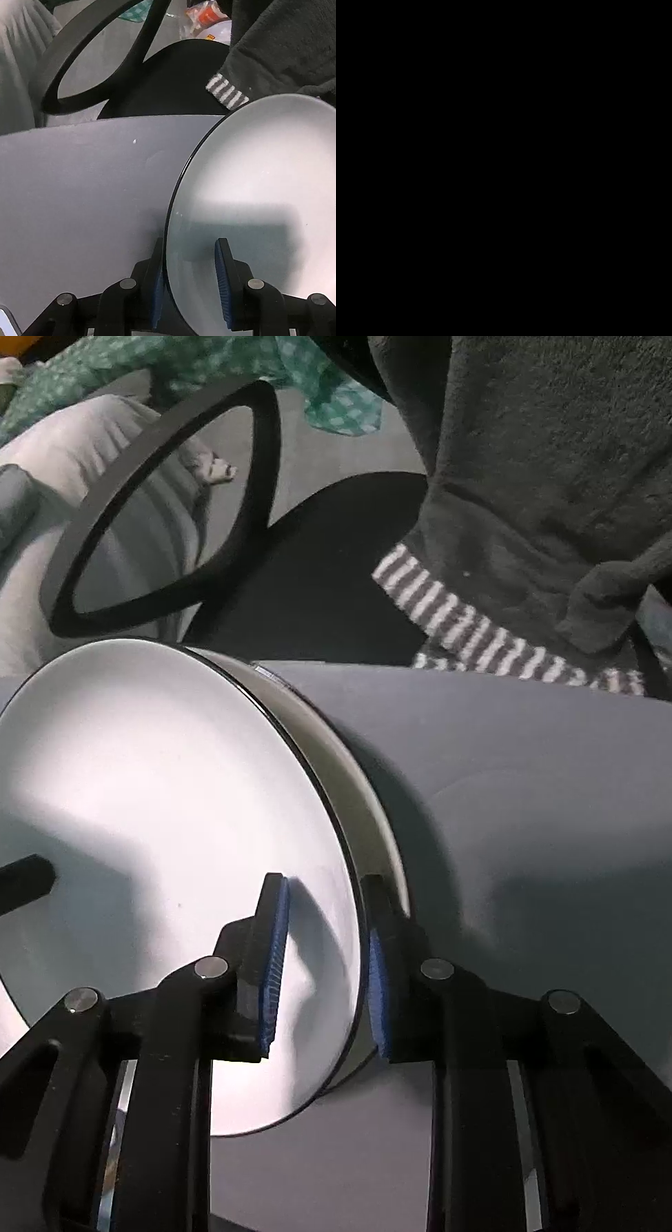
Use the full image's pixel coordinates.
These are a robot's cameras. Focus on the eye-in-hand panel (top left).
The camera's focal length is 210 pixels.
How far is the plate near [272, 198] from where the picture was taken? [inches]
4.7 inches.
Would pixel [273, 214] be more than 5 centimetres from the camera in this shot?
Yes.
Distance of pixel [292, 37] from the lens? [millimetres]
256 millimetres.
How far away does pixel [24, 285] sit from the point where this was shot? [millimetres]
125 millimetres.
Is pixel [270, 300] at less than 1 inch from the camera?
No.
